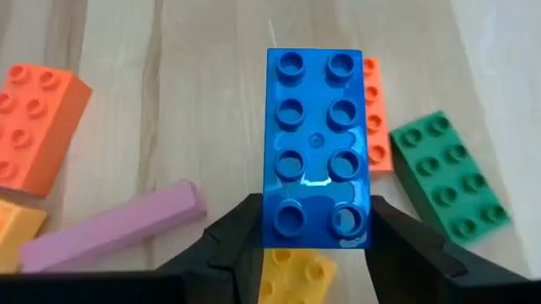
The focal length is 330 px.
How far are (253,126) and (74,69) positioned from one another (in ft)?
0.37

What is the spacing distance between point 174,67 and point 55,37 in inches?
3.07

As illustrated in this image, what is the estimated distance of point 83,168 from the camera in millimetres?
179

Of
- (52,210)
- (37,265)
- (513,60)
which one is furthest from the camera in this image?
(513,60)

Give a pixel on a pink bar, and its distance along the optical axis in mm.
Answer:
[114,227], 145 mm

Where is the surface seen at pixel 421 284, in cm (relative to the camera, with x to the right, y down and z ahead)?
(3.1, 2.7, 6.5)

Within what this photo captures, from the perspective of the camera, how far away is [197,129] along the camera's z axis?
0.18 metres

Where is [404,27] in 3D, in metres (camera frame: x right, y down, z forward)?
(0.086, -0.079, 0.202)

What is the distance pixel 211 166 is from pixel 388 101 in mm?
108

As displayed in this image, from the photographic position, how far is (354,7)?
0.680ft

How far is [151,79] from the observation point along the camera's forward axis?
0.20 metres

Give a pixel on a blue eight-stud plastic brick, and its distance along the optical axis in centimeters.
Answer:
[316,145], 9.9 centimeters

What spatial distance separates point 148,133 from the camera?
18.4 cm

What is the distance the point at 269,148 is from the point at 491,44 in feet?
0.60

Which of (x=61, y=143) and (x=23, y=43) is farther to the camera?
(x=23, y=43)

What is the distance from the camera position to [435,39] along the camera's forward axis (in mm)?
199

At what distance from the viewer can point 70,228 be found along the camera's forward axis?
0.14 meters

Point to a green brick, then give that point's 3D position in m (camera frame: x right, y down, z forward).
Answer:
(450, 175), at (0.087, 0.011, 0.153)

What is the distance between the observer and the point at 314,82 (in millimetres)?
104

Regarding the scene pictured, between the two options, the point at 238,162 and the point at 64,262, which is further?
the point at 238,162
